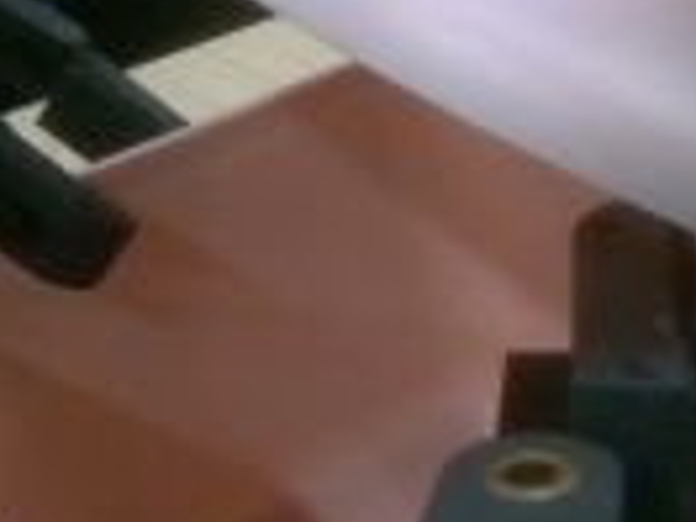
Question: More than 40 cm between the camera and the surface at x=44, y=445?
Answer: no

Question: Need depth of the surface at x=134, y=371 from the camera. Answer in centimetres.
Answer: roughly 30.4 cm

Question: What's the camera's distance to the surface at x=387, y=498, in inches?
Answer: roughly 13.3 in

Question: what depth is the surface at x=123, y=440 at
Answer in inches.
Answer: roughly 12.2 in

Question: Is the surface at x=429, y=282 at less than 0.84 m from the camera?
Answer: yes

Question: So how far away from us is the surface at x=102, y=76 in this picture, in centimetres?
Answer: roughly 30.1 cm

